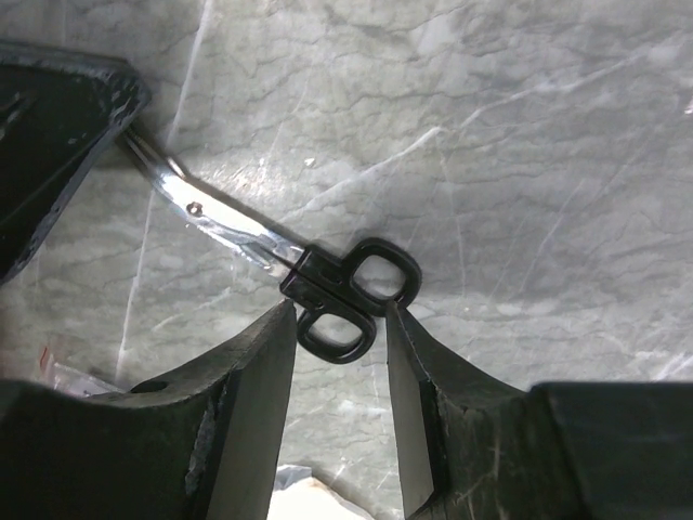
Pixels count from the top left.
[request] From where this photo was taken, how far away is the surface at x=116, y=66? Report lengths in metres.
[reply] 0.131
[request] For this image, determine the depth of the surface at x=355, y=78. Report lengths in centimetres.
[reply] 14.1
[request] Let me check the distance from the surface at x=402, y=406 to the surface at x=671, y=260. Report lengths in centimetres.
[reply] 13.4
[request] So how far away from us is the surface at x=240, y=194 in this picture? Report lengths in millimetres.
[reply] 162
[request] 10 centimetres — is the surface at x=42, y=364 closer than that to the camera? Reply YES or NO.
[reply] NO
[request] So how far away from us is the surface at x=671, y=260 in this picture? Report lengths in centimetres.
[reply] 16.4
